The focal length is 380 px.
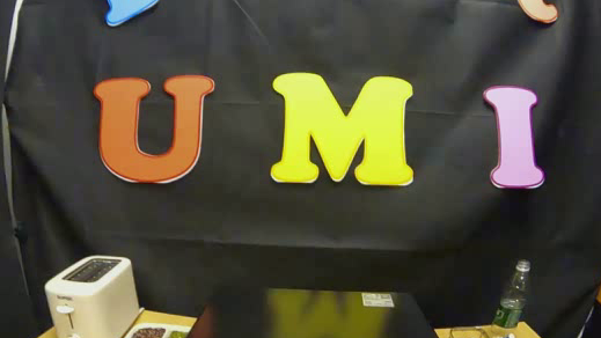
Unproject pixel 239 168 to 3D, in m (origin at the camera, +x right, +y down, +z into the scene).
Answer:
(-0.143, -0.002, 0.857)

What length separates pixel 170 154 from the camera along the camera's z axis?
84.7 cm

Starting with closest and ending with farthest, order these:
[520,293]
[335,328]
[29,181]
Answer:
[335,328] → [520,293] → [29,181]

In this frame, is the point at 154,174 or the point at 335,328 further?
the point at 154,174

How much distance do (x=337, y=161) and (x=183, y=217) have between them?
1.299ft

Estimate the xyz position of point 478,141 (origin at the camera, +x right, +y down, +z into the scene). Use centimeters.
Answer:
(44.1, -8.4, 84.0)

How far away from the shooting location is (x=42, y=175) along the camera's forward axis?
812 mm

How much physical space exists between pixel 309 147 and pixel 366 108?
0.172 metres

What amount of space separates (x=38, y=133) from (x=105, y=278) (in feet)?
1.775

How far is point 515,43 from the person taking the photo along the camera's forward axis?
783 mm

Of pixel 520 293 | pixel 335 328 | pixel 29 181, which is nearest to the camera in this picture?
pixel 335 328

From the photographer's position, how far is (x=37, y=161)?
806 millimetres

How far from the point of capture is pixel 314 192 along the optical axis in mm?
863

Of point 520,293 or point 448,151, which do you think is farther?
point 448,151

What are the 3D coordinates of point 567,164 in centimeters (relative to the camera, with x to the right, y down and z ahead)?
(67.2, -3.1, 74.9)

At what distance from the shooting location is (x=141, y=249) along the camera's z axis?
2.759ft

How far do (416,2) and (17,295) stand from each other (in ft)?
4.604

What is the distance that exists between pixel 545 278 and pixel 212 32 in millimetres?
1122

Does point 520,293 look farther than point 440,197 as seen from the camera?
No

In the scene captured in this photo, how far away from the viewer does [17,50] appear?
794 mm

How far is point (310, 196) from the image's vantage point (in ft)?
2.831

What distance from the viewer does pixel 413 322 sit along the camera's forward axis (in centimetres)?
43.5

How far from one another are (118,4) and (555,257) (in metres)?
1.379
